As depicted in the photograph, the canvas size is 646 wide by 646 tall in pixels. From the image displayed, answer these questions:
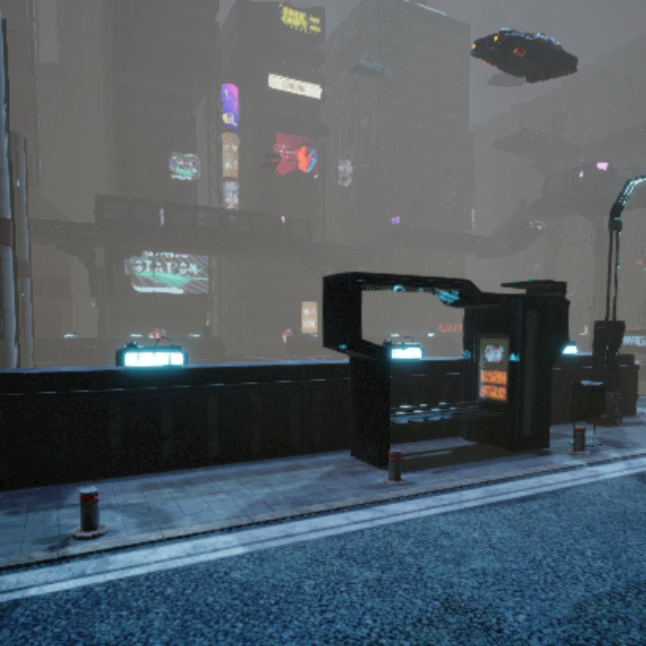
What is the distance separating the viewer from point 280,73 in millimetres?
67476

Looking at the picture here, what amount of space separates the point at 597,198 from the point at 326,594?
62.2 metres

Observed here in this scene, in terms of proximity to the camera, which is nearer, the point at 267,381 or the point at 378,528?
the point at 378,528

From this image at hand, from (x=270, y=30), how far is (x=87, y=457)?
71.0 meters

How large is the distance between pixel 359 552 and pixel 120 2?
2719 inches

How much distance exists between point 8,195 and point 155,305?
40182 millimetres

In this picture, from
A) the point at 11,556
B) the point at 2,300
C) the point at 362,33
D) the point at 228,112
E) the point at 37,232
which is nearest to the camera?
the point at 11,556

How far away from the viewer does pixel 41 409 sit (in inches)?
339

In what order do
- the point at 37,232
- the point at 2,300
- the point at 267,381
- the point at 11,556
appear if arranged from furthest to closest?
the point at 37,232 > the point at 2,300 > the point at 267,381 > the point at 11,556

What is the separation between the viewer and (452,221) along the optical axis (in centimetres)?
7979

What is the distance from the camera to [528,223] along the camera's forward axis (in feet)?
217

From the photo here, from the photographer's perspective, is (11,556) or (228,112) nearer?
(11,556)

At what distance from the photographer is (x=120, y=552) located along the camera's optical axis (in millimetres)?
6035

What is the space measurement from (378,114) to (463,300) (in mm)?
68693

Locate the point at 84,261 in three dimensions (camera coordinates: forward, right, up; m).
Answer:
(50.29, -23.48, 5.85)

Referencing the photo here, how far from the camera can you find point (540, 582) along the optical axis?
5317mm

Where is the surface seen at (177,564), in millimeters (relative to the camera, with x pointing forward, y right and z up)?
(5653, -1702, -2844)

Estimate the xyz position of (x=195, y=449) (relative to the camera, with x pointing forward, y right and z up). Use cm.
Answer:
(982, -254, -254)

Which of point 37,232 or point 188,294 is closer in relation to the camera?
point 37,232

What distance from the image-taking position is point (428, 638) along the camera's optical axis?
4267 mm

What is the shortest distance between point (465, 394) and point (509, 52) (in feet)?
48.0

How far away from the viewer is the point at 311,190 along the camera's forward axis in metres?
71.2

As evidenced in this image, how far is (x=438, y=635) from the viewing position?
4315mm
